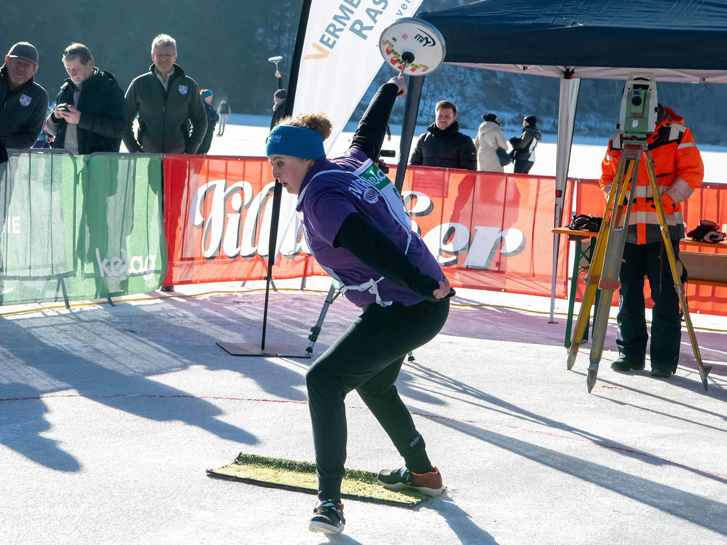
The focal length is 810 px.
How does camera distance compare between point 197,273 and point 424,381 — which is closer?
point 424,381

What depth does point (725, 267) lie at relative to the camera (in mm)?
7024

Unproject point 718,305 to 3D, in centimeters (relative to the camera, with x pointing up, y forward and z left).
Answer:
(-33, 815, -356)

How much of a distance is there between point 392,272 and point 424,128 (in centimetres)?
4723

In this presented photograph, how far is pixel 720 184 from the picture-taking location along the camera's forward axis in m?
7.87

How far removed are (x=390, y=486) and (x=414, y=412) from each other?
4.10 ft

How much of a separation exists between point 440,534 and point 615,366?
3443mm

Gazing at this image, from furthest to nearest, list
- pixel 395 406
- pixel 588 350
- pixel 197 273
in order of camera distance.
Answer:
1. pixel 197 273
2. pixel 588 350
3. pixel 395 406

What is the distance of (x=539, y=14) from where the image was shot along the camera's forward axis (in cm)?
634

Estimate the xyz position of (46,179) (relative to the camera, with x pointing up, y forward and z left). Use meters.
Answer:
(0.79, 6.79, 2.69)

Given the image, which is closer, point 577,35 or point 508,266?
point 577,35

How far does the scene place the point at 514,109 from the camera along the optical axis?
5536 cm

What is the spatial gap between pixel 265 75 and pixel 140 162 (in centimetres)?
4876

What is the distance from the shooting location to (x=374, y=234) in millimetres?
2886

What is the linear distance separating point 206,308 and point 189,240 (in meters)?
0.81

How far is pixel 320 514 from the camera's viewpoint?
317 centimetres

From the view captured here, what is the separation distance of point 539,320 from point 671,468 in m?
3.74

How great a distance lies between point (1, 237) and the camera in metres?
6.54

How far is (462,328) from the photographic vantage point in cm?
740

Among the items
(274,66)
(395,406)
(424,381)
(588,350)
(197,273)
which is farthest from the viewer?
(274,66)

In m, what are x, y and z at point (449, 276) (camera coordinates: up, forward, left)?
(-0.05, 8.98, -0.95)

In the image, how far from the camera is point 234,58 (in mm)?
54783

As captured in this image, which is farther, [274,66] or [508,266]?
[274,66]
